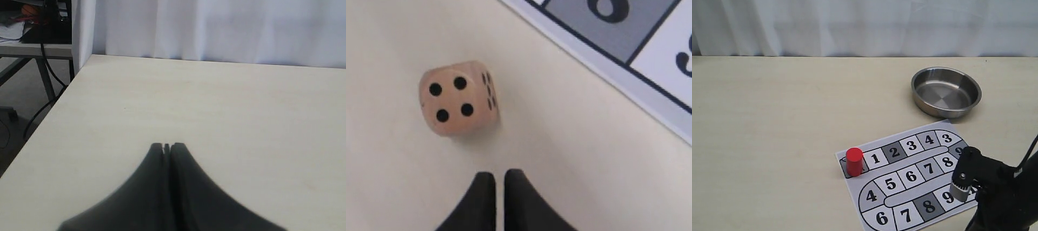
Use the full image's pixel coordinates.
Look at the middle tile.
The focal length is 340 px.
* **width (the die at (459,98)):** 3.6cm
